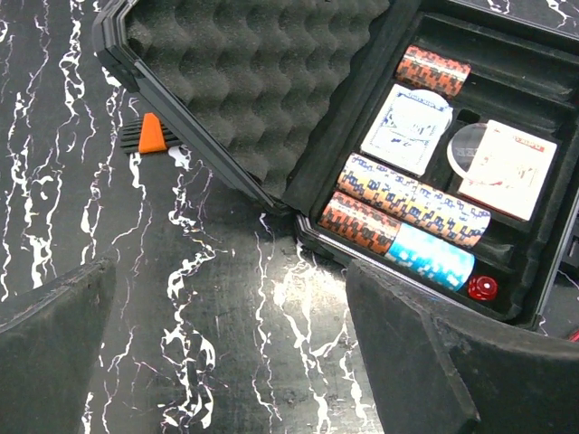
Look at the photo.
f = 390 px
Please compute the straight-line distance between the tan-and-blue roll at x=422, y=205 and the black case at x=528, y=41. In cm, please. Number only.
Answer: 23.7
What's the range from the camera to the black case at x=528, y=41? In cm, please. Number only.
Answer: 41.4
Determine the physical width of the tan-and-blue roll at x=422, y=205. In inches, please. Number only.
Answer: 1.5
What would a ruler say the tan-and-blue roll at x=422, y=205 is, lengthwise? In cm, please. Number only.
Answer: 13.4
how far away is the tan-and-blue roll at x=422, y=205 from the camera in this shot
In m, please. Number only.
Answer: 0.357
